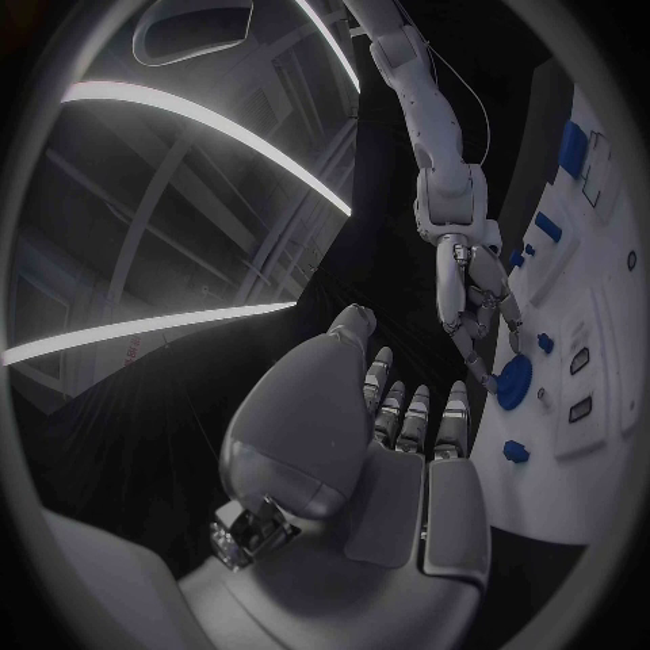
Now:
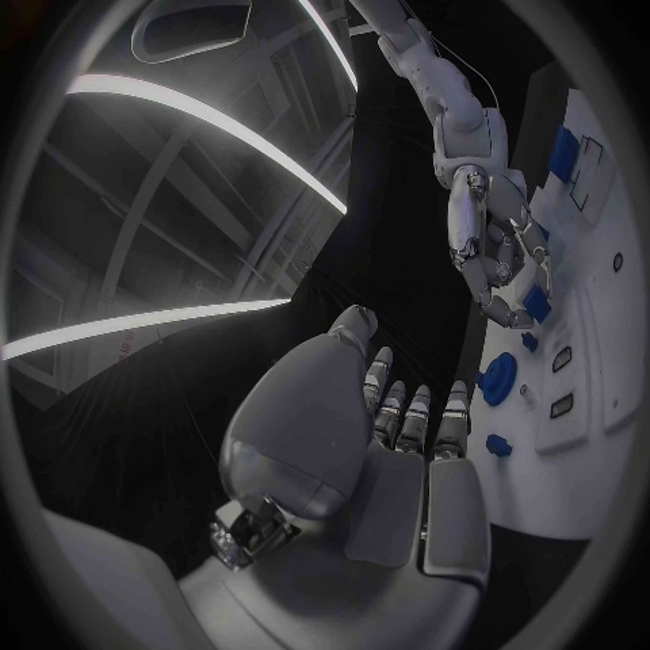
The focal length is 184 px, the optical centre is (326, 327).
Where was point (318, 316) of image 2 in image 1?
[324, 319]
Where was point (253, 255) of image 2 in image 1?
[259, 259]
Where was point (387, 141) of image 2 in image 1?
[391, 141]
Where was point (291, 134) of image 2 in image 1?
[295, 138]
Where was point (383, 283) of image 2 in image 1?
[390, 285]
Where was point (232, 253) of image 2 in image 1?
[237, 258]
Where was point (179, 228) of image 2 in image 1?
[184, 232]
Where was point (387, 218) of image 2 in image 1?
[393, 219]
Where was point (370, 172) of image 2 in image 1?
[374, 173]
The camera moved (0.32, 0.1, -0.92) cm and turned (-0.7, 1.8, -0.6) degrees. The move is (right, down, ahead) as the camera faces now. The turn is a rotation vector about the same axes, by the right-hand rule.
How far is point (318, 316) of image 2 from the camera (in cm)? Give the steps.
Same point in image 1: (324, 319)
Lens distortion: small
Corrected for the turn = (324, 319) rotated by (0.7, -1.8, 0.6) degrees = (318, 317)
Disparity in y = 317 - 316 = 1 px, too small to triangulate
Depth by eye ≈ 139.1 cm
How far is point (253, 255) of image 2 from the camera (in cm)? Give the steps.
Same point in image 1: (259, 259)
Lens distortion: too large to triangulate
Depth by eye ≈ 243.3 cm
